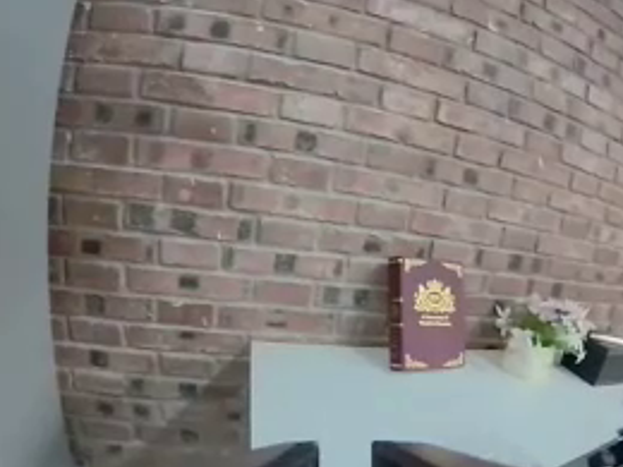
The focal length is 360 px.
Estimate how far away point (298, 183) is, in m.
0.66
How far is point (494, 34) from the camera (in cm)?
68.2
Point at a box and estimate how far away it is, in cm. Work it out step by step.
Position in the image: (427, 334)
Opposite edges: (427, 262), (427, 370)
Size in the image = 370 - 262 = 108 px
Physical size ≈ 21.4 cm
Distance = focal length · physical size / size in the image = 360 · 21.4 / 108 = 71.3 cm
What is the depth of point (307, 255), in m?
0.70
